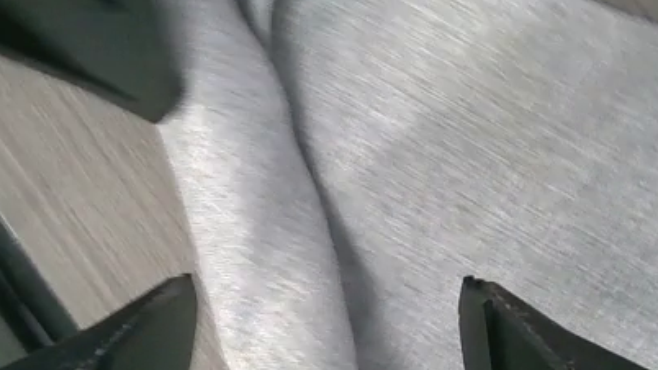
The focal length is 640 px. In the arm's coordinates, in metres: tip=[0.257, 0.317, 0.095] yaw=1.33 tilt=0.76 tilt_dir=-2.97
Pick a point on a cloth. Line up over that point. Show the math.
Cloth: pixel (410, 118)
Where the gripper would land: (412, 230)
Gap right in the picture: about -0.002 m
Gap up in the picture: about 0.039 m
Picture right, in the arm's axes = (cos(yaw), sin(yaw)) = (cos(1.33), sin(1.33)) = (0.238, 0.971)
Picture up, in the arm's axes = (-sin(yaw), cos(yaw)) = (-0.971, 0.238)
Move = gap right * picture right + gap up * picture up = -0.002 * (0.238, 0.971) + 0.039 * (-0.971, 0.238) = (-0.038, 0.007) m
Target = tip + move = (0.257, 0.317) + (-0.038, 0.007) = (0.219, 0.324) m
Length of the move = sqrt((-0.038)^2 + 0.007^2) = 0.039 m
Lined up already (within 0.02 m)? 0.039 >= 0.02, so no
